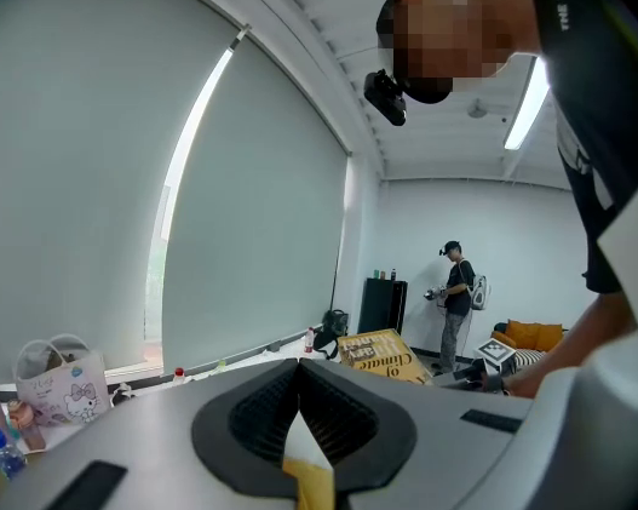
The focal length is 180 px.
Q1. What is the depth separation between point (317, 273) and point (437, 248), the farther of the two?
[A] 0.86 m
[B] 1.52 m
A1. A

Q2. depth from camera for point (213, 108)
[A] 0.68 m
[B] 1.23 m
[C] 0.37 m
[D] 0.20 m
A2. A

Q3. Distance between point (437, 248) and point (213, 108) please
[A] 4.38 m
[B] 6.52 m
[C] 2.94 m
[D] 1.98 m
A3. C

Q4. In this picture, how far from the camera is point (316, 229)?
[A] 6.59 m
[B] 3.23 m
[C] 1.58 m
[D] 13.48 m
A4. C

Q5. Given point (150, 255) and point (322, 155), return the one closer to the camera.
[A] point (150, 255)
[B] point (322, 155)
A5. A

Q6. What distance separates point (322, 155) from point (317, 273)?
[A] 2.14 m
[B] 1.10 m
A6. B

